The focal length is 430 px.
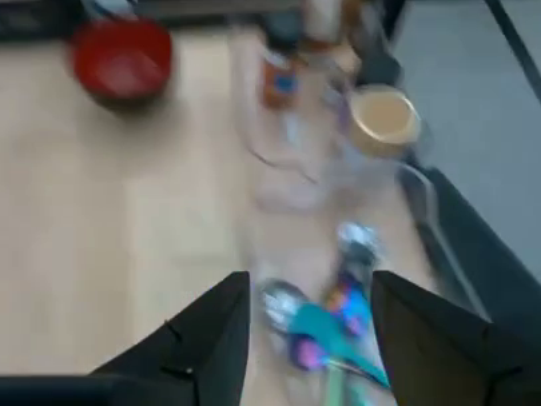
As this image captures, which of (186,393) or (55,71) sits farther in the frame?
(55,71)

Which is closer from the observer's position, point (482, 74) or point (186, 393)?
point (186, 393)

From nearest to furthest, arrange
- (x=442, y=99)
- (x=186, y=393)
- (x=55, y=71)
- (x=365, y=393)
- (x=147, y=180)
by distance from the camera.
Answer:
(x=186, y=393), (x=365, y=393), (x=147, y=180), (x=55, y=71), (x=442, y=99)

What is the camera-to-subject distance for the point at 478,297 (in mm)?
423

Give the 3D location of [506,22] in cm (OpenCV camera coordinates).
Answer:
(104.3, -79.8, 192.2)

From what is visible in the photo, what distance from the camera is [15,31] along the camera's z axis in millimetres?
532

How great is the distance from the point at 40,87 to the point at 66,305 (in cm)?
27.5

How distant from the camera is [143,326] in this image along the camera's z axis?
39.7 cm

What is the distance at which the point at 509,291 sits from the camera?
0.44 meters

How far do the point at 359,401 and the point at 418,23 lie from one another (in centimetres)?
187.2

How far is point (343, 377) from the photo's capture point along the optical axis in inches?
14.95

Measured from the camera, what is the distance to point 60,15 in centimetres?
53.6

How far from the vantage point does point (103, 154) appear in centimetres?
48.1

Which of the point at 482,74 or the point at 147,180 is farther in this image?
the point at 482,74

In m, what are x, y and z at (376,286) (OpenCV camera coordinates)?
(0.025, 0.020, 0.102)

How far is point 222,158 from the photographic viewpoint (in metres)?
0.49

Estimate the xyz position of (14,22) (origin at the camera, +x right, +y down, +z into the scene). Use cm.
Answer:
(-32.0, -22.5, 53.8)

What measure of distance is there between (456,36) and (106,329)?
1.93 meters

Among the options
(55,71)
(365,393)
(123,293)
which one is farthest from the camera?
(55,71)

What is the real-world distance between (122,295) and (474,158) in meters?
1.48

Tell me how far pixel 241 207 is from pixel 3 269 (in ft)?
0.79

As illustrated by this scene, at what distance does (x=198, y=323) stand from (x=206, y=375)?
0.01 m

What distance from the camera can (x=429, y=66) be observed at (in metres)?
1.77
